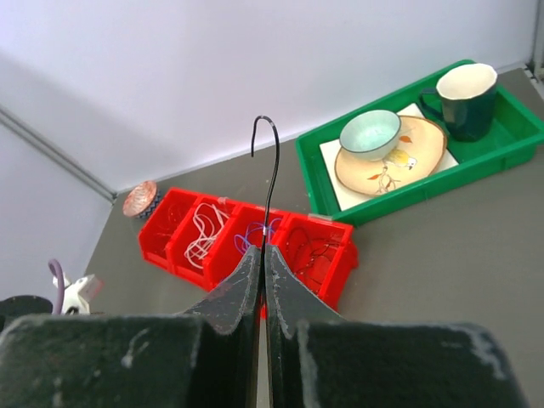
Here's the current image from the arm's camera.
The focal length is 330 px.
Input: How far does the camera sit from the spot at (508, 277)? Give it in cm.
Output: About 45.0 centimetres.
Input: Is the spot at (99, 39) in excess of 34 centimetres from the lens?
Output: Yep.
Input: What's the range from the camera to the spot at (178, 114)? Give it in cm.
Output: About 84.7 centimetres.
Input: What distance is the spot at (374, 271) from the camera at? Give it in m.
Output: About 0.542 metres.
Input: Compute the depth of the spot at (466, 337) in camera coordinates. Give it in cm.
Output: About 3.3 centimetres.
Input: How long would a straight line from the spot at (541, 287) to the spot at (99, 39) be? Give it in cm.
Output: About 90.2 centimetres.
